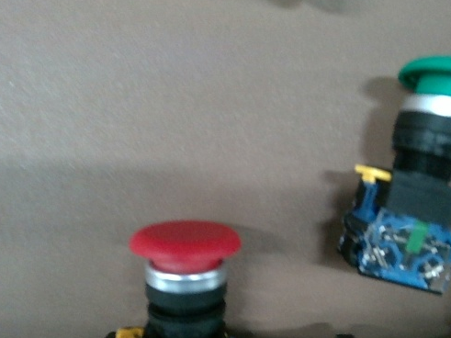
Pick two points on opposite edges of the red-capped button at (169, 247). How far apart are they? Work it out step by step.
Real size ≈ 3.6 cm
Edge pixels: (129, 247), (239, 247)
Size in the image = 239 − 129 = 110 px
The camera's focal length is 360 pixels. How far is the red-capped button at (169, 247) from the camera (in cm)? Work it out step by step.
Distance from the camera = focal length × real size ÷ size in the image = 360 × 3.6 ÷ 110 = 11.8 cm
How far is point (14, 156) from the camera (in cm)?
13.4
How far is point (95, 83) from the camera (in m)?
0.132
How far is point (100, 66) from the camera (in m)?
0.131
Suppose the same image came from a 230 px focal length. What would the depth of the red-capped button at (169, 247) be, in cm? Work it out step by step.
Distance from the camera = focal length × real size ÷ size in the image = 230 × 3.6 ÷ 110 = 7.5 cm
